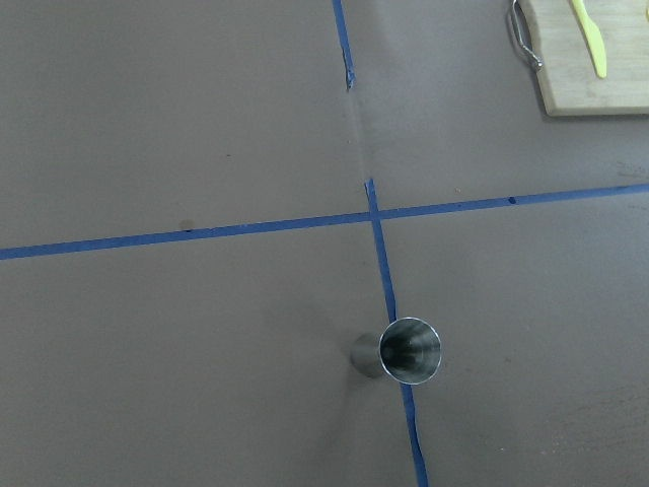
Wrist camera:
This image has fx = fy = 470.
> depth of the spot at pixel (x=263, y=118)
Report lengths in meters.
0.500 m.
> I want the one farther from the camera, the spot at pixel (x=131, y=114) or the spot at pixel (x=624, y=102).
The spot at pixel (x=624, y=102).
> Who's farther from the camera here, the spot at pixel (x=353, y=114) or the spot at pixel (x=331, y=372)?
The spot at pixel (x=353, y=114).
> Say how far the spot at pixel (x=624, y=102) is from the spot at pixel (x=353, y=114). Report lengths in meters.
0.327 m.
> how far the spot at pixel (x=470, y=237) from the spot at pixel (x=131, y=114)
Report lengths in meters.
0.374 m.
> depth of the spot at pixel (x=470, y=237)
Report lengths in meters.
0.501 m.
